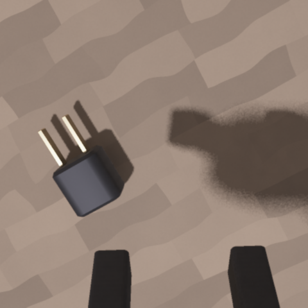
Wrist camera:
The range from the camera to point x=142, y=167 is twenty centimetres.
A straight line from point x=95, y=186 to point x=132, y=107 would be four centimetres long.
The distance from point x=228, y=194 to the plug at pixel x=84, y=174 is seven centimetres.
The distance between the lens and point x=95, y=186 is eighteen centimetres.
The distance between the camera and the plug at pixel x=84, y=174 comes out to eighteen centimetres.
Measured point to point, point x=155, y=243 and point x=142, y=167 are four centimetres apart.
